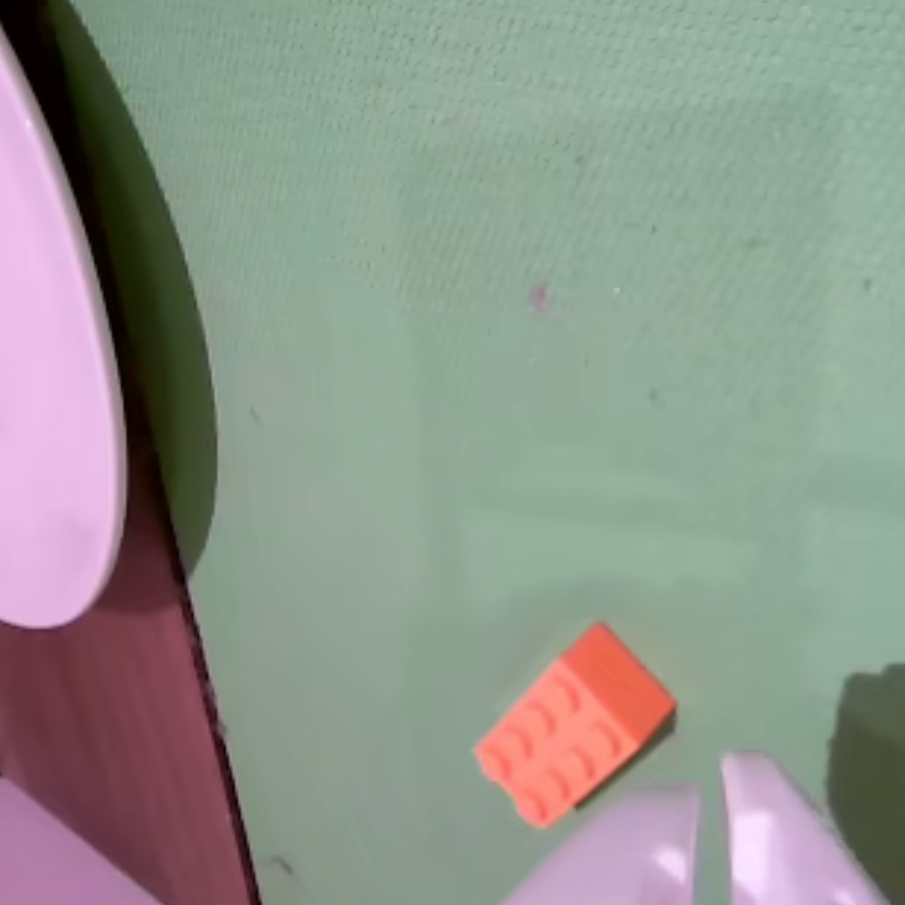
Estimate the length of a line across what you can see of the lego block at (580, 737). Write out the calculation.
True span ≈ 1.8 cm
Endpoints: (530, 687), (615, 772)
Span in the image = √((615 - 530)² + (772 - 687)²) = 120 px
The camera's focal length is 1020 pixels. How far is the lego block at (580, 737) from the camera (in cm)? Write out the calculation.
Distance = focal length · true span / span in the image = 1020 · 1.8 / 120 = 15.3 cm
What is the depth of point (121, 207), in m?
0.198
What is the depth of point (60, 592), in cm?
23.4
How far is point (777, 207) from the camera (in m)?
0.113
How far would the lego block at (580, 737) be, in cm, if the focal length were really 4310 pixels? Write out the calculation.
Distance = focal length · true span / span in the image = 4310 · 1.8 / 120 = 64.7 cm
